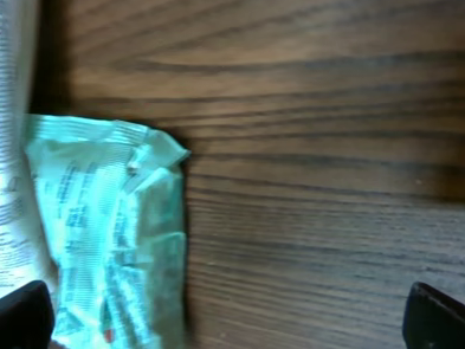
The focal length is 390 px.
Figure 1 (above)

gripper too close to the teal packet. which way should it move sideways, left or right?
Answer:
right
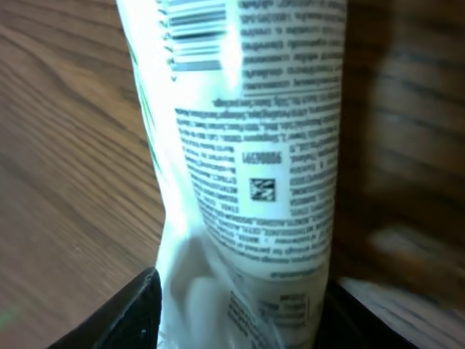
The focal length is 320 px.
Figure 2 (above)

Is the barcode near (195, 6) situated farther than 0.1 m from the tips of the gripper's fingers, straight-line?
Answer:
no
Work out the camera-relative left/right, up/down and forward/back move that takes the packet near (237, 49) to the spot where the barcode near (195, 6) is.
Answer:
0.008 m to the left / 0.008 m up / 0.000 m forward
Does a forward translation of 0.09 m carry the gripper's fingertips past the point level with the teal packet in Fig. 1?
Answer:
yes
